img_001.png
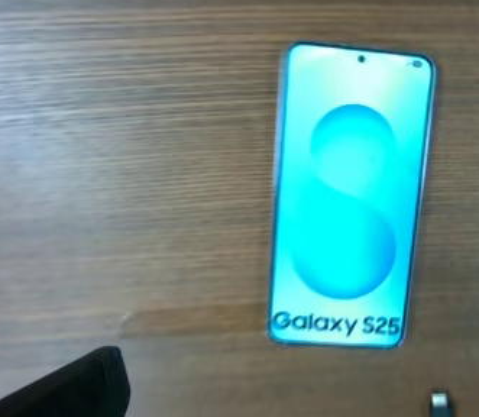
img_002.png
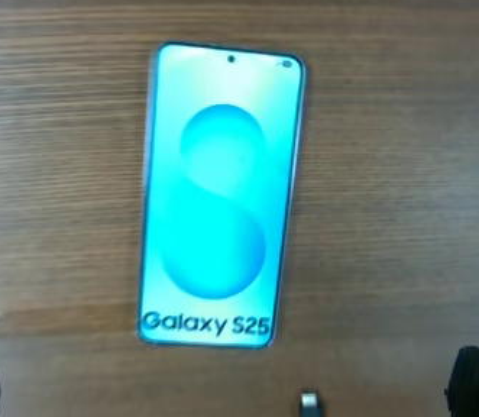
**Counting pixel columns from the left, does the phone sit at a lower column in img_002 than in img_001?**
yes

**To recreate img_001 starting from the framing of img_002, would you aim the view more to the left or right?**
left

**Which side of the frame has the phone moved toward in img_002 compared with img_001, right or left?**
left

